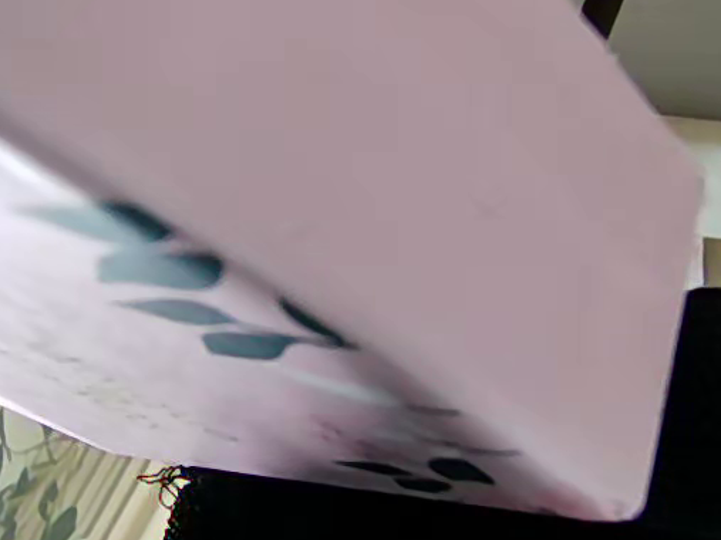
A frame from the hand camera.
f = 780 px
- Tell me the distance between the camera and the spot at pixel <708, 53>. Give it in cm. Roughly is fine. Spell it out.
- Forty-three centimetres.
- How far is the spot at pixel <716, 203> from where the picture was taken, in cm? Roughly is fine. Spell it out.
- Forty-eight centimetres.
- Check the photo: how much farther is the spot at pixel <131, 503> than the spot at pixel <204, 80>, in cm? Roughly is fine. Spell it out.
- Sixty-two centimetres.
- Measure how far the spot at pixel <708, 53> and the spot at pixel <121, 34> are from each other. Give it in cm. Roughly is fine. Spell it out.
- Forty-four centimetres.
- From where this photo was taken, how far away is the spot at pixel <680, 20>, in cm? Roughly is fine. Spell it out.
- Forty-one centimetres.
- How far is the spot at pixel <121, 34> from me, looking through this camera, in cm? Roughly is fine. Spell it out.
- Five centimetres.
